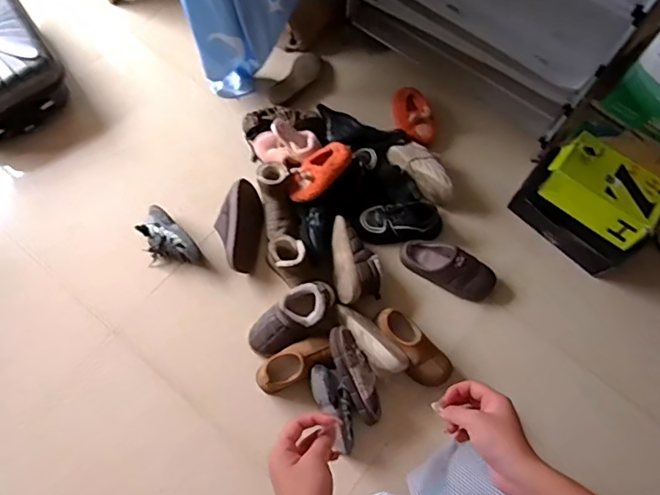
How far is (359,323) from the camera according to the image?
4.546 ft

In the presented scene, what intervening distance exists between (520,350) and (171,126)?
4.530 feet

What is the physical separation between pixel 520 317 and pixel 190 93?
4.420 ft

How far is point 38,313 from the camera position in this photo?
1791mm

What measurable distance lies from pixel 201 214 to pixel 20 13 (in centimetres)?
89.5

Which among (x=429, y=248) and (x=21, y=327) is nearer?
(x=429, y=248)

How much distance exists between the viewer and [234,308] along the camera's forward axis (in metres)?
1.515

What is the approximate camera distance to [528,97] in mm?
1585

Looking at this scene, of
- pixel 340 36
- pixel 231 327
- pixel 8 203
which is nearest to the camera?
pixel 231 327

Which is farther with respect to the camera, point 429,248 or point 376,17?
point 376,17

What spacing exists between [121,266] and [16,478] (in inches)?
27.28

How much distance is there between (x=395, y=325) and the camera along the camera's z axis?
142.8cm

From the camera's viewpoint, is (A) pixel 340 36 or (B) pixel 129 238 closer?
(B) pixel 129 238

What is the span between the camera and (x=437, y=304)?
5.158 feet

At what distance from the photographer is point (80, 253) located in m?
1.542

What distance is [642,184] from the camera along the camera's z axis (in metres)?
1.427

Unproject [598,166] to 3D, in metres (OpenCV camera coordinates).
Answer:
(0.772, -0.233, 1.453)

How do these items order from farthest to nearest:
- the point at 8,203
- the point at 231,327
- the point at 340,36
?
the point at 340,36 → the point at 8,203 → the point at 231,327

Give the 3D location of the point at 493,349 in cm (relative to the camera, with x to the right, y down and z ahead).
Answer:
(51.0, 31.8, 157.6)

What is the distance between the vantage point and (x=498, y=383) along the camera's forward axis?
1.590 metres

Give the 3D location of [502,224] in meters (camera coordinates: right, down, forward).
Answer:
(0.559, -0.073, 1.637)

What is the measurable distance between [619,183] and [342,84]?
1.076 meters

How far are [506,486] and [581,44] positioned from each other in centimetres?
116.0
